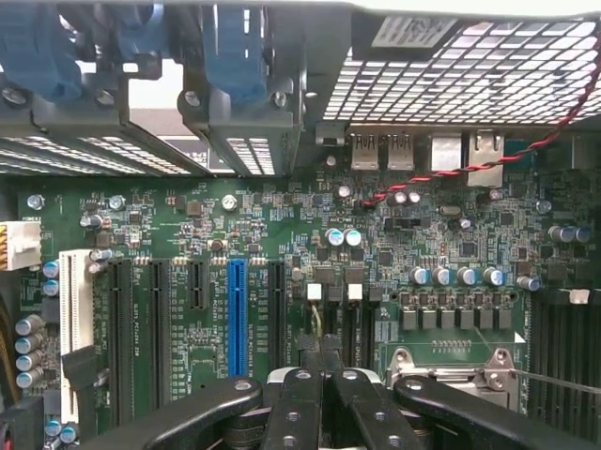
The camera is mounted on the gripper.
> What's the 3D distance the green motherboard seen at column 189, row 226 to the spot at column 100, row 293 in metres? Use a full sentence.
Measured point to point, the green motherboard seen at column 189, row 226 and the spot at column 100, row 293 are 0.059 m apart.
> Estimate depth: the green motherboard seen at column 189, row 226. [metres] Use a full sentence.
The green motherboard seen at column 189, row 226 sits 0.195 m from the camera.
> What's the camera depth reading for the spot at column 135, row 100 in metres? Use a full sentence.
The range from the camera to the spot at column 135, row 100 is 0.196 m.
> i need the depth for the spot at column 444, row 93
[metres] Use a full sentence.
The spot at column 444, row 93 lies at roughly 0.124 m from the camera.
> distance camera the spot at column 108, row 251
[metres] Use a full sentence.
In this image, the depth of the spot at column 108, row 251 is roughly 0.191 m.
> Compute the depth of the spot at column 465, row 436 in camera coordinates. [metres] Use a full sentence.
The distance from the camera to the spot at column 465, row 436 is 0.087 m.
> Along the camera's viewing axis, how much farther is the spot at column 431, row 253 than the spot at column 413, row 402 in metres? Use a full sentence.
The spot at column 431, row 253 is farther from the camera than the spot at column 413, row 402 by 0.106 m.
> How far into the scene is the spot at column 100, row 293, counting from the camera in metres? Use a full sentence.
The camera's distance to the spot at column 100, row 293 comes out to 0.194 m.
